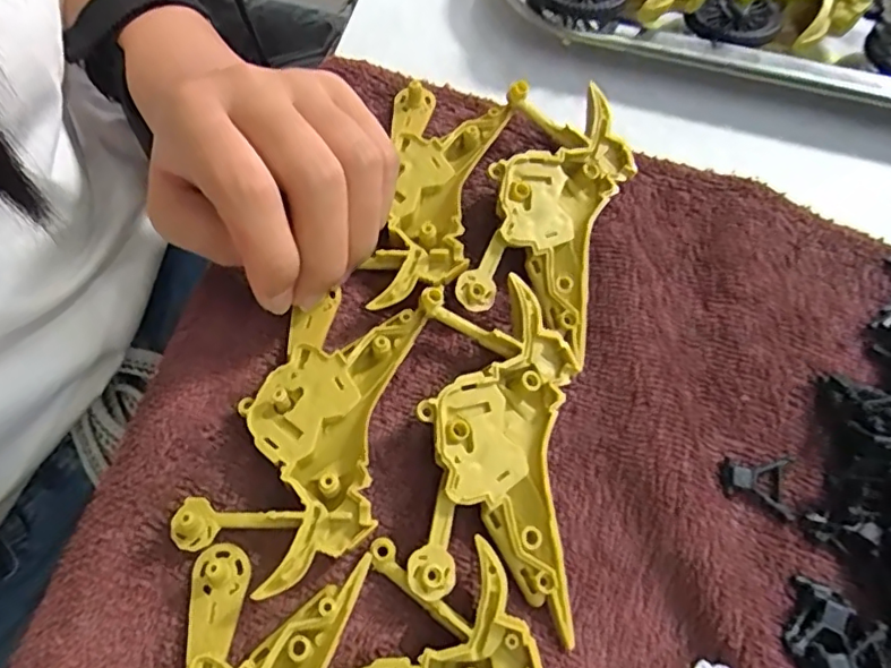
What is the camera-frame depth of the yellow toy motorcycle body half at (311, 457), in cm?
19.7
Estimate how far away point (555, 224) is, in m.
0.22
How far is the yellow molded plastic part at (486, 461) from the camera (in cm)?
19.4
